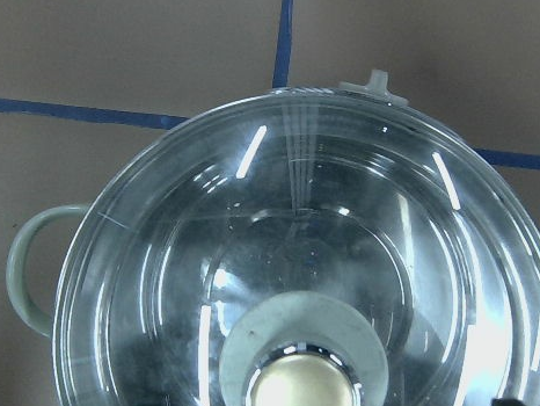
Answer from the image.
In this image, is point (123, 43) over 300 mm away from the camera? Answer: yes
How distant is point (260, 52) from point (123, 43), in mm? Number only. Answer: 97
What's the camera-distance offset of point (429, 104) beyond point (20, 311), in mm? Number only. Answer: 100
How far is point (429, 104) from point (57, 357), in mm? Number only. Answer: 281
